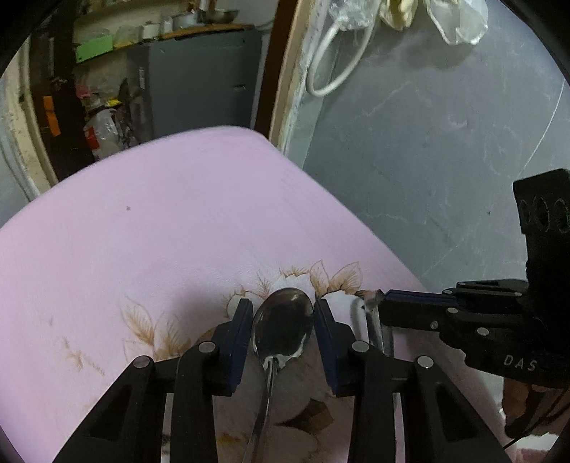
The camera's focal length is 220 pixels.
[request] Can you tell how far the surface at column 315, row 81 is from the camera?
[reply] The distance between the lens and the surface at column 315, row 81 is 557 millimetres.
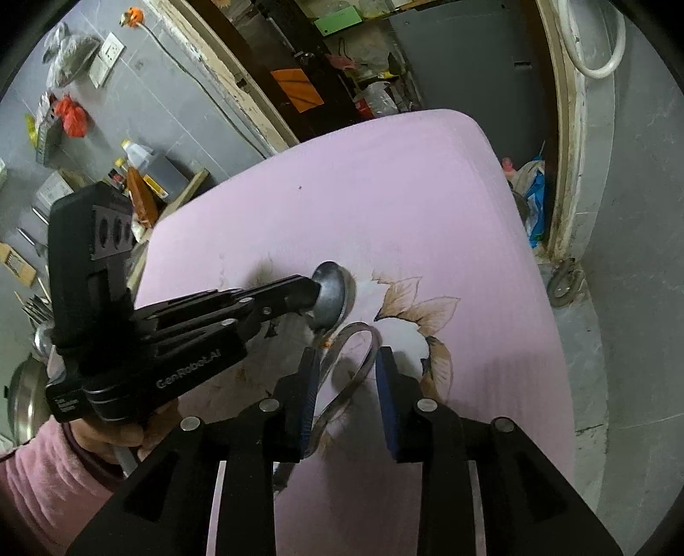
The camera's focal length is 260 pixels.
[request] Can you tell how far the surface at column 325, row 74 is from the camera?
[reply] The distance between the lens and the surface at column 325, row 74 is 948 millimetres.
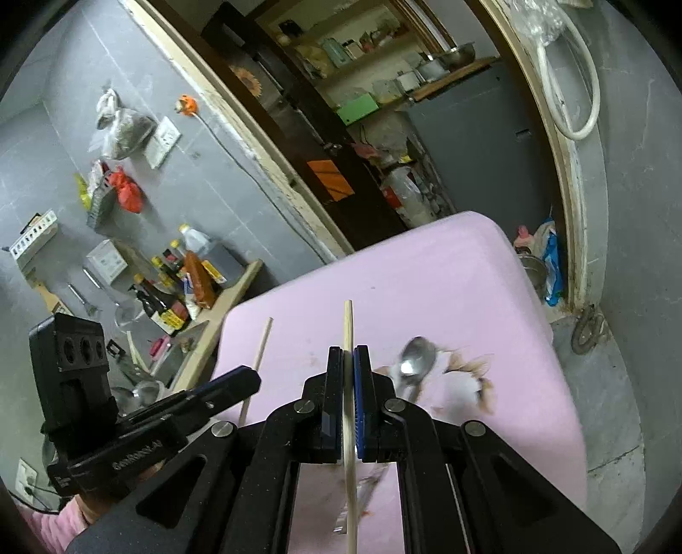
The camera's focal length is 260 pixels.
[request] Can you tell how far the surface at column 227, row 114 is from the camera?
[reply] The distance between the lens and the surface at column 227, row 114 is 514 millimetres.
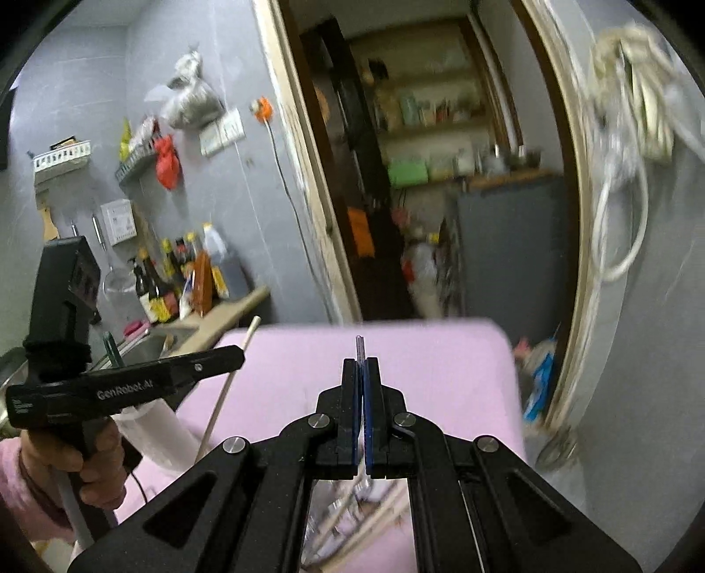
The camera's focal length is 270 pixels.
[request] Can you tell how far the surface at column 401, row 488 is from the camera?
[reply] The distance between the lens and the surface at column 401, row 488 is 202 millimetres.
